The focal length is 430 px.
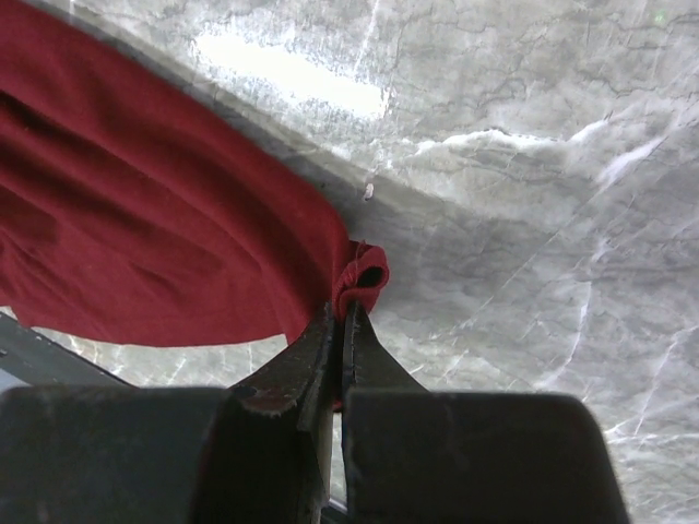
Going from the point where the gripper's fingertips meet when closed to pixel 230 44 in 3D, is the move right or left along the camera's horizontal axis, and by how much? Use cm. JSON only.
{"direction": "left", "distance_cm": 4.5}

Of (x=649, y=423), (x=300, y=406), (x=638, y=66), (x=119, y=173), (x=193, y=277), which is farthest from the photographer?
(x=193, y=277)

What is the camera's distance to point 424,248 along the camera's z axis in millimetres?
186

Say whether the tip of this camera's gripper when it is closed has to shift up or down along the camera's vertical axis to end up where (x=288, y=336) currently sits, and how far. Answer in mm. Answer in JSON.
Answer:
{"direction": "down", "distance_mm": 25}

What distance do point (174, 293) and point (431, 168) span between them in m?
0.184

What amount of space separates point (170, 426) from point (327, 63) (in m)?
0.153

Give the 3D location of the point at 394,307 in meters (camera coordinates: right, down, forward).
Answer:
(0.018, 0.023, 0.211)

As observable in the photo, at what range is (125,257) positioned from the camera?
25.9 cm

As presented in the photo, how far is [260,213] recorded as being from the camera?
0.204m

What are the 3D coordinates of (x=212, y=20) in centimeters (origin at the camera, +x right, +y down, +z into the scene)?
(-5.7, -9.4, 16.7)

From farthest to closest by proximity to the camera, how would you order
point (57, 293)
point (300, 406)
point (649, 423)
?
1. point (57, 293)
2. point (649, 423)
3. point (300, 406)

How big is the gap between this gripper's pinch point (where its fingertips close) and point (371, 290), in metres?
0.013

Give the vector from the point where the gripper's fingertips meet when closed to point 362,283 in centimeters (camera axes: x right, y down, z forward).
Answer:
(0.7, -1.0, 0.1)

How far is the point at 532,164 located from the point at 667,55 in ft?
0.153

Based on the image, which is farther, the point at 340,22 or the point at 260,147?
the point at 260,147

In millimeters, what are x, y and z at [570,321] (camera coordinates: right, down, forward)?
(88, 26, 177)

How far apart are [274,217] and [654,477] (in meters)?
0.222

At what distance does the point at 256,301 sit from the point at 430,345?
101 mm

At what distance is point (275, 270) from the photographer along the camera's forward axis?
21.2cm

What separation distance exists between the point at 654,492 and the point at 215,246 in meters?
0.256

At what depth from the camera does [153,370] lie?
356 millimetres

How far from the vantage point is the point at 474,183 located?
16.2 centimetres

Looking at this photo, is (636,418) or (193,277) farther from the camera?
(193,277)

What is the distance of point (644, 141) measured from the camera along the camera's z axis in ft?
0.435

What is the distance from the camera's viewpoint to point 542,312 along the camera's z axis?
0.180 m

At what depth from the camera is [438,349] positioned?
215 millimetres

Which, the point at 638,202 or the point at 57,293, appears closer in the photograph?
the point at 638,202
